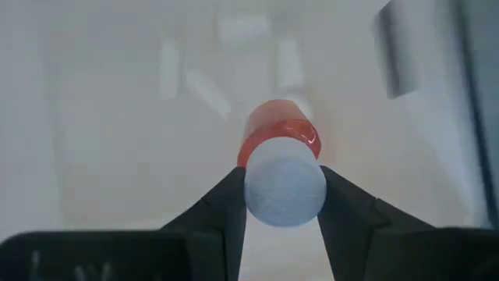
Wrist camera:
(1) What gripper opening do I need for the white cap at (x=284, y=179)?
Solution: 28 mm
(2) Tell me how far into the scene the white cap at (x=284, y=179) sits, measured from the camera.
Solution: 88 mm
